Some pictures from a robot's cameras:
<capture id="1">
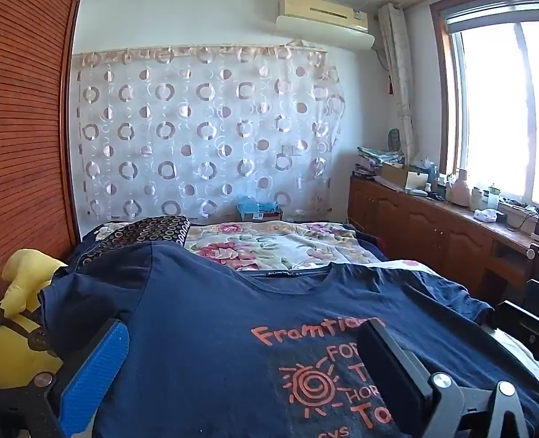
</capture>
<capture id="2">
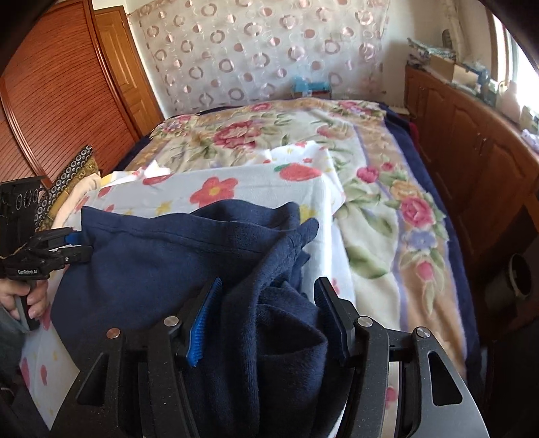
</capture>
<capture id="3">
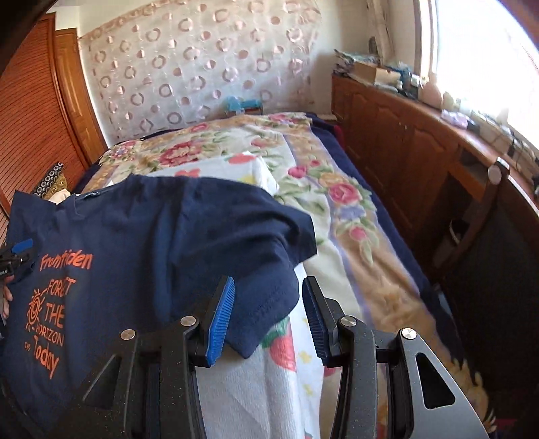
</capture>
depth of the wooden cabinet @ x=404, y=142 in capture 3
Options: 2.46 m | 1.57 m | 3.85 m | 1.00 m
1.00 m
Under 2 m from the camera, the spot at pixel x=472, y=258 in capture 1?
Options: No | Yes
Yes
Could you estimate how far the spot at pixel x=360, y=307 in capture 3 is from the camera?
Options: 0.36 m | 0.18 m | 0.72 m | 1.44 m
0.36 m
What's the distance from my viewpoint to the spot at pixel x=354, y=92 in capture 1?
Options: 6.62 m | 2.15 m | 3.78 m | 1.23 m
2.15 m
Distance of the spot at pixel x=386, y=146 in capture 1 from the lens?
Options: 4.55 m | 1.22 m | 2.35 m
2.35 m
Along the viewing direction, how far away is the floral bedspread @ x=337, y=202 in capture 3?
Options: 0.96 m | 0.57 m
0.57 m
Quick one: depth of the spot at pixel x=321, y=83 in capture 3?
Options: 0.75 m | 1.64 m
1.64 m
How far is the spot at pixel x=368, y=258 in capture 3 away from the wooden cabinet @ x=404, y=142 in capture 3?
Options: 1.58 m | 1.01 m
1.01 m
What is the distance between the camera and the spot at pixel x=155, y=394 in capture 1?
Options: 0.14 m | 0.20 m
0.20 m
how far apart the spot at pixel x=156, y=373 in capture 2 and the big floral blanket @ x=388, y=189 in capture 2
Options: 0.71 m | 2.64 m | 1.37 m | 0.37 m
0.71 m
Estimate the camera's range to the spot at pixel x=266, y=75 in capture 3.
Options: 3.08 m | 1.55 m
1.55 m
